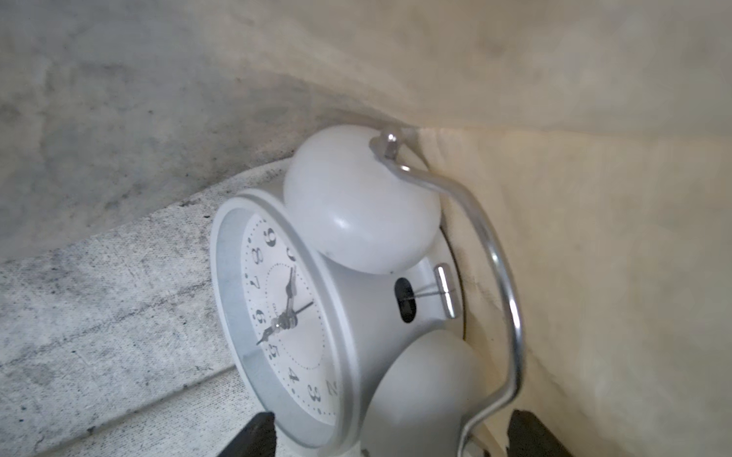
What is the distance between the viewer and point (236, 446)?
80 millimetres

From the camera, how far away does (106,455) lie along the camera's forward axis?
0.179 metres

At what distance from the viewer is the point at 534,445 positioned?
0.240 feet

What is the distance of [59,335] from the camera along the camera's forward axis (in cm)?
18.5

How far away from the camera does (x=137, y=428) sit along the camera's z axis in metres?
0.185

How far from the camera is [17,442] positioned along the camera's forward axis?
0.174m

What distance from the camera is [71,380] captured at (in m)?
0.183

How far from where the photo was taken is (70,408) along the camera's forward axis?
180mm
